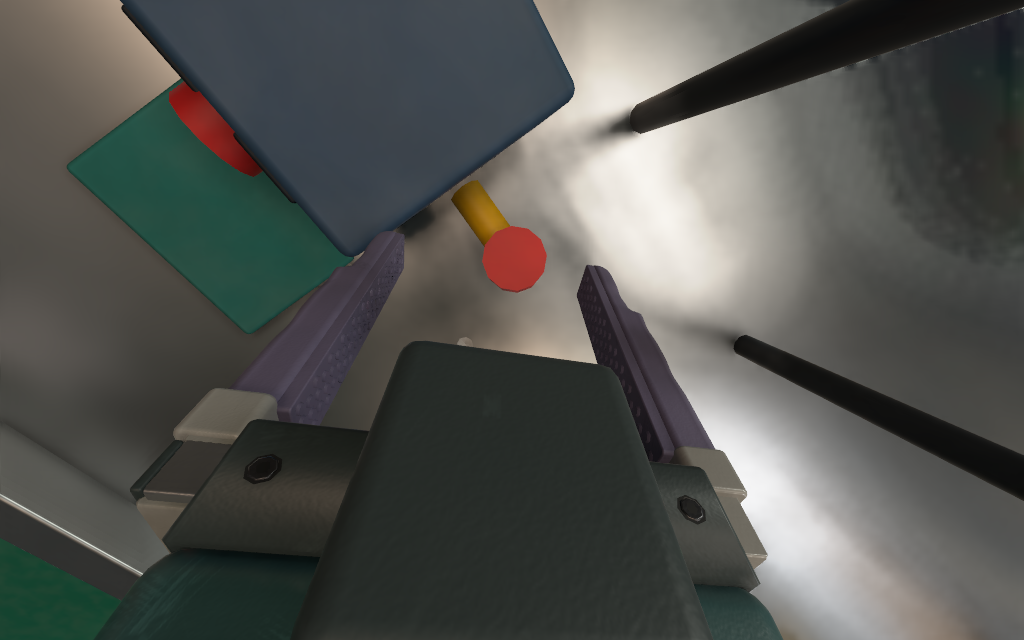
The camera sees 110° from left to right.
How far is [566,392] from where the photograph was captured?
0.047m

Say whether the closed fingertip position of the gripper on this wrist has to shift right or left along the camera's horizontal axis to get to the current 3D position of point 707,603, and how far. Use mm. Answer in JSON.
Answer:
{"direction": "right", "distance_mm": 34}

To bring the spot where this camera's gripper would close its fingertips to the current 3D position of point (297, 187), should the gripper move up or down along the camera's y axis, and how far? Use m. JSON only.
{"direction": "up", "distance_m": 0.034}

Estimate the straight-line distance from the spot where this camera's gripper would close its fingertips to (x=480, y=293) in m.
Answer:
0.136

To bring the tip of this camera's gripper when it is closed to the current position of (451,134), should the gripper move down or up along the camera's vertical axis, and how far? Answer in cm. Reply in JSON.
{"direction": "up", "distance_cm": 6.1}

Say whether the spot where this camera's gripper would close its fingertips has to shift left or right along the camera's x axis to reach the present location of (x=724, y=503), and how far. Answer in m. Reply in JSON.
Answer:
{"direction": "right", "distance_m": 0.051}

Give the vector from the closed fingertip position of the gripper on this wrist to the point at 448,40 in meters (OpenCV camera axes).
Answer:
(-0.020, -0.095, -0.010)

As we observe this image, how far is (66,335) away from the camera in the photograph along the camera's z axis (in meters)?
0.255

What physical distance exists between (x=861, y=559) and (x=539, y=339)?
61.6cm

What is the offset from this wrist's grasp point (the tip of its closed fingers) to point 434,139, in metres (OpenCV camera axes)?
(-0.028, -0.058, 0.001)

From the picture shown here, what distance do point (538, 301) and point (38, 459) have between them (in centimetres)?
39.1

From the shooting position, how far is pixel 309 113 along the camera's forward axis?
6.12 inches

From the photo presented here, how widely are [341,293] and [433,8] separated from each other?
130mm

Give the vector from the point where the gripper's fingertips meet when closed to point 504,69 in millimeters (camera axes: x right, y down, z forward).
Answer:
(4, -88, -3)

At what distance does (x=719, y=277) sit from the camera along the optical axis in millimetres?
339

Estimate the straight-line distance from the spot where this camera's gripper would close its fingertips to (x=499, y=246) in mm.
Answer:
40

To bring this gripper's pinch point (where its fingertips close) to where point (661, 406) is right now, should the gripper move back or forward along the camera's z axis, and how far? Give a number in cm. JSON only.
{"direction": "back", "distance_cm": 7.2}

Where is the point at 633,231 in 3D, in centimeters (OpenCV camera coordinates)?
(10.3, -7.5, 31.0)

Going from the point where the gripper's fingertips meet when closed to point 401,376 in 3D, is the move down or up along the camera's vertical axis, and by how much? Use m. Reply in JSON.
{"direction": "down", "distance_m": 0.031}

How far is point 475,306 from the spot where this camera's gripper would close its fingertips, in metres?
0.140
